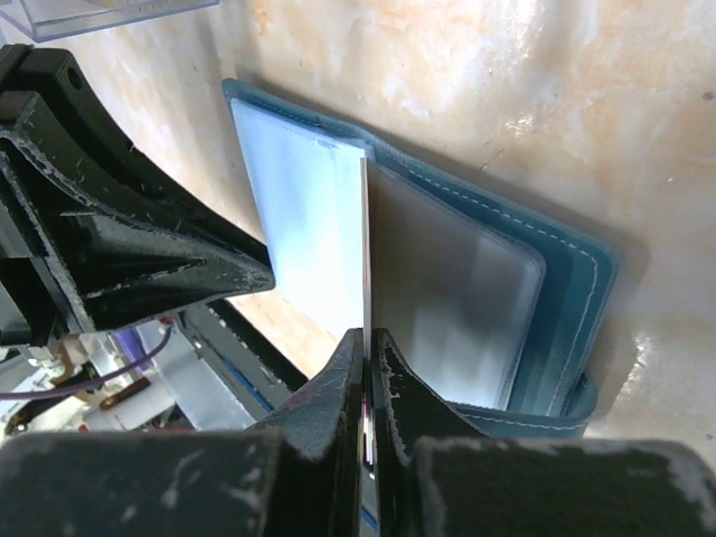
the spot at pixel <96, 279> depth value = 20.2 cm
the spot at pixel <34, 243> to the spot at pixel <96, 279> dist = 3.3 cm
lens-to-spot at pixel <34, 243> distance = 17.3 cm
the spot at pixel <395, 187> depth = 13.6 cm
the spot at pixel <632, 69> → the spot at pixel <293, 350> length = 25.0 cm
